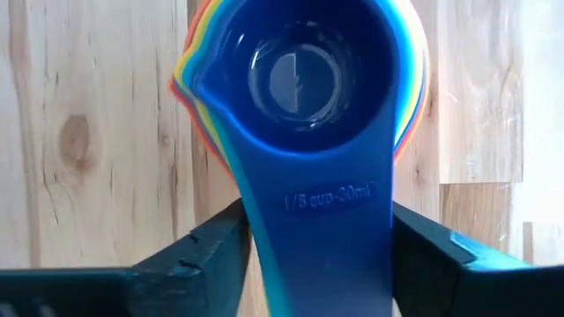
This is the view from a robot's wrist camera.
the surface at <501, 105> depth from viewpoint	6 inches
less depth (the surface at <166, 25> vs the surface at <310, 203>)	the surface at <310, 203>
the stacked flat handles at <322, 238> depth from viewpoint	3 inches
the surface at <377, 110> vs the surface at <233, 199> nearer camera	the surface at <377, 110>
camera range to the surface at <50, 234>	6 inches
the surface at <308, 209> distance to camera	3 inches
